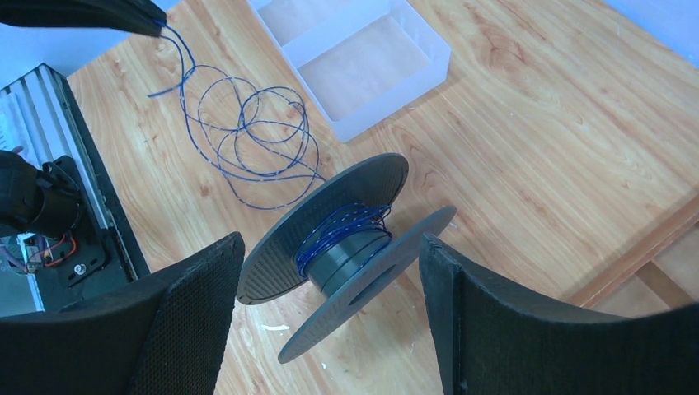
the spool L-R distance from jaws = 3.6 centimeters to the right.
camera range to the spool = 30.5 centimeters.
